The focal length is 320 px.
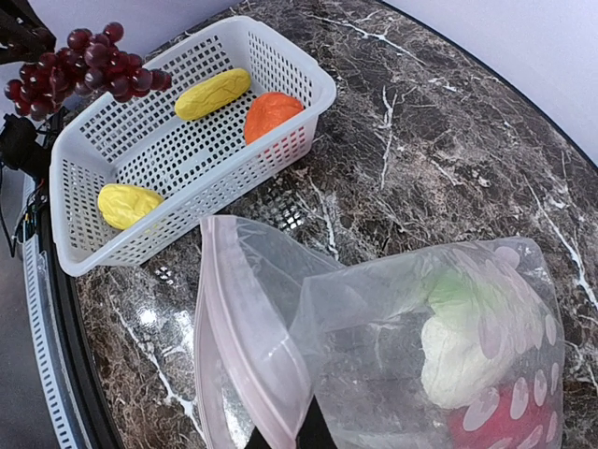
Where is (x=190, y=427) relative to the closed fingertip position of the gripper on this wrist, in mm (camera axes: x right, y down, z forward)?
(-108, 165, 193)

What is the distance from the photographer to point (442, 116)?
14.77 inches

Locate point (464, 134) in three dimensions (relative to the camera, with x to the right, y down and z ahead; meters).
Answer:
(0.224, -0.116, 0.358)

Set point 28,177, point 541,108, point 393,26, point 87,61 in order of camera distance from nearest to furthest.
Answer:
point 87,61 < point 541,108 < point 393,26 < point 28,177

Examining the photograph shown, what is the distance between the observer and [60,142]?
1.236ft

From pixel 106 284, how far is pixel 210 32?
384mm

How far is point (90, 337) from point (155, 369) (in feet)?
0.391

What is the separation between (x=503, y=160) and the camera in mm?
332

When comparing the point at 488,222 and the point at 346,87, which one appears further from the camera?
the point at 346,87

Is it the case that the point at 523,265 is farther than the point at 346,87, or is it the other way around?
the point at 346,87

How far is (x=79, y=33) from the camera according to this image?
0.644ft

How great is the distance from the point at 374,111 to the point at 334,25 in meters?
0.236

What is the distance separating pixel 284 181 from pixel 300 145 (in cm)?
5.2

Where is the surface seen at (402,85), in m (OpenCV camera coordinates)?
(0.160, -0.199, 0.410)

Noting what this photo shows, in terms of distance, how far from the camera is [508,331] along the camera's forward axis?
22.1cm

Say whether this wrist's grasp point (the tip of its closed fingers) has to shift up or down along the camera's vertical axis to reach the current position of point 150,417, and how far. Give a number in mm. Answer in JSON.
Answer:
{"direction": "down", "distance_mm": 168}

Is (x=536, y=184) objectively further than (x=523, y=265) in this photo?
Yes

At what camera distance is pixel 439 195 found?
13.16 inches

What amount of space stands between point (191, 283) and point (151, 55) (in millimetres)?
548

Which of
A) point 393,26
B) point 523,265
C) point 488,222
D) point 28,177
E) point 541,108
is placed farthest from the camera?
point 28,177

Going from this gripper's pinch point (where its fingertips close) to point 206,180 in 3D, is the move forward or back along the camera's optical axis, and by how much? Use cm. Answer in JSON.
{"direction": "forward", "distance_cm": 18.2}

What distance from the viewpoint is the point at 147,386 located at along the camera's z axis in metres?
0.313

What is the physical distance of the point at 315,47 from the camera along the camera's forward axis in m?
0.482

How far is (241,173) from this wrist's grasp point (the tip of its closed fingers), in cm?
25.5

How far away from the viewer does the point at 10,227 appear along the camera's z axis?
1.599 feet

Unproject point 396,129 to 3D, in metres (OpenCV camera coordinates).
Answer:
(0.135, -0.121, 0.381)

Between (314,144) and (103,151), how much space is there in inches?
12.71
